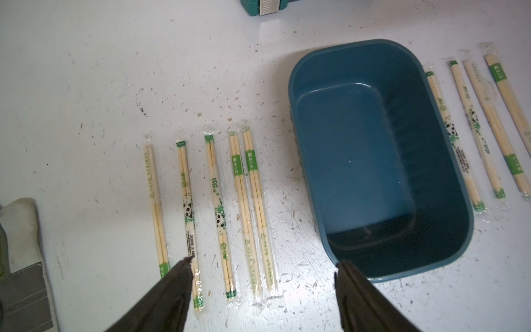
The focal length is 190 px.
You're trying to reach the smooth plastic tray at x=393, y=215. Move left or right?
The smooth plastic tray? right.
Along the approach direction, how far is the smooth plastic tray past the fingertips, in metres?
About 0.132 metres.
